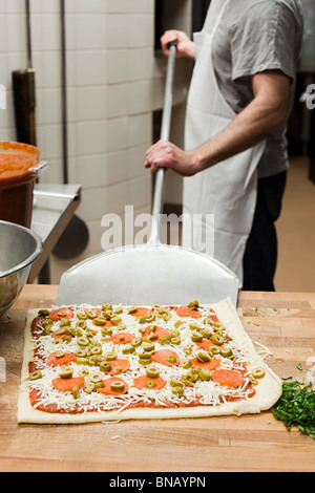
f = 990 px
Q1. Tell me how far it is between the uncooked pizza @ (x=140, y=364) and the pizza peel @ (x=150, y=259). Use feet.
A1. 1

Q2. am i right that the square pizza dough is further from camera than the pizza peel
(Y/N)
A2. N.

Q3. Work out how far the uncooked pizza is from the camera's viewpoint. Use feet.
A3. 6

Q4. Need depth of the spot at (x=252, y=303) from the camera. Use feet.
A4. 6

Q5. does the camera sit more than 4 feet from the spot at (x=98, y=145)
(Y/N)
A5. Y.

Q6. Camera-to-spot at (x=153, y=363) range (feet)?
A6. 6

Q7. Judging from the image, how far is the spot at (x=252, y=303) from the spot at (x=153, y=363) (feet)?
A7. 1

